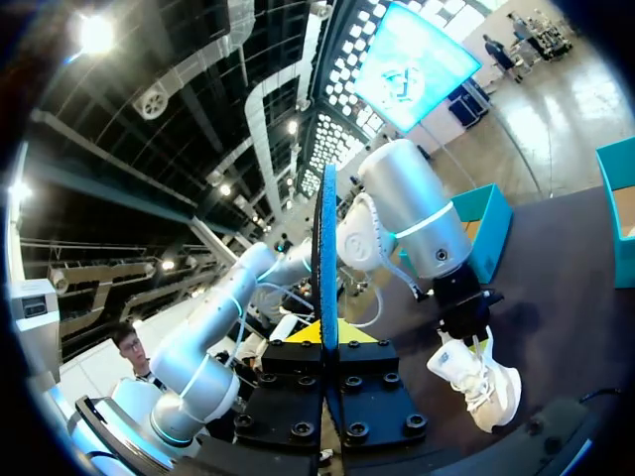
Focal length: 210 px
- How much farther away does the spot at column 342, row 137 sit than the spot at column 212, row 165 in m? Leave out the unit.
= 1.71
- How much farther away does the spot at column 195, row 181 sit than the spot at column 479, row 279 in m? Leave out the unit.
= 4.72
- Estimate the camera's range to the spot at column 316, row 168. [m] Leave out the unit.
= 7.57
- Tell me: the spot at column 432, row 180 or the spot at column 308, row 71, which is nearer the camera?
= spot at column 432, row 180
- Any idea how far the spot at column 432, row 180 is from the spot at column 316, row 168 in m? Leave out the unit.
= 7.88
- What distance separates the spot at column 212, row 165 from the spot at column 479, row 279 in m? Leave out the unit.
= 6.68
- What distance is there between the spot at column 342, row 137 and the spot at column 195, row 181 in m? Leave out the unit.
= 5.27
